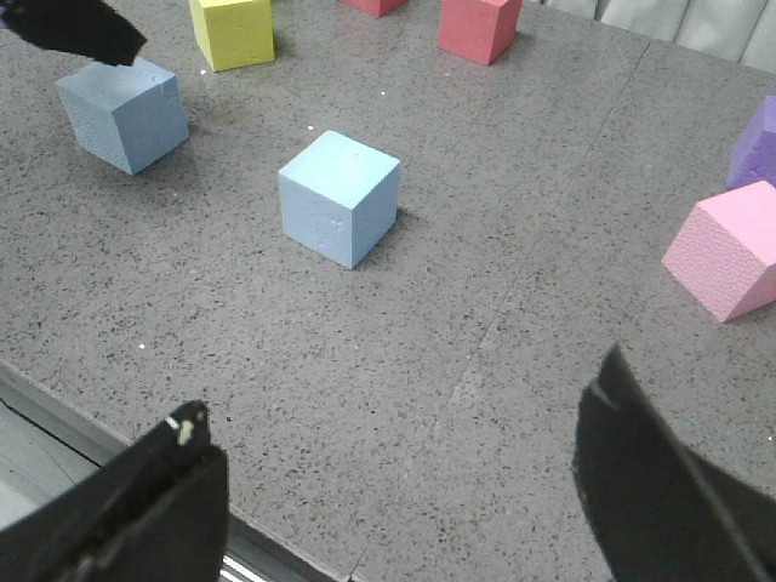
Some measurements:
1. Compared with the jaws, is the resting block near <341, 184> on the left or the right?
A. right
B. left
B
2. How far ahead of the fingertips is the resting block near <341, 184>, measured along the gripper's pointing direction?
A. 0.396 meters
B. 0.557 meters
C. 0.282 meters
C
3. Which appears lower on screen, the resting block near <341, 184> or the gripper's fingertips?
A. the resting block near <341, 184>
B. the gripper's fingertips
B
